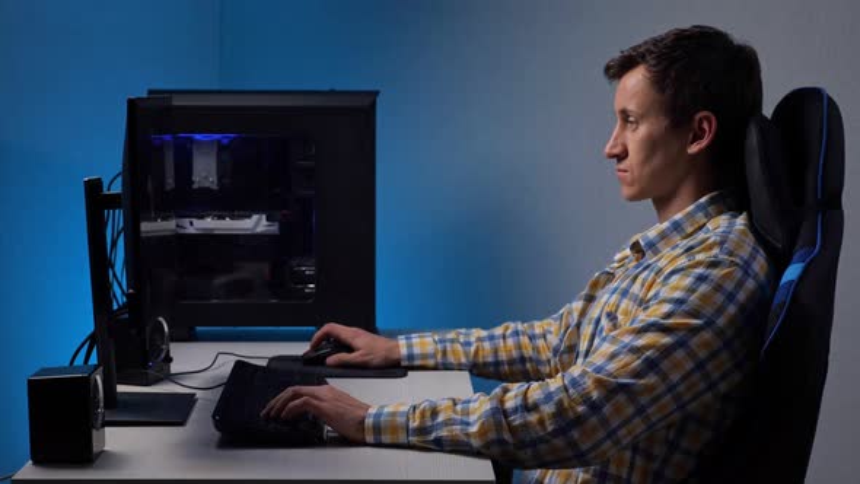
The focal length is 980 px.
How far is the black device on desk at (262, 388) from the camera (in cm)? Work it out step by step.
Edge pixels: (213, 425), (324, 426)
True size ~ 15.5 cm
Size in pixels = sqrt((324 - 213)**2 + (426 - 425)**2) = 111 px
Depth = focal length * true size / size in pixels = 980 * 15.5 / 111 = 136.8 cm
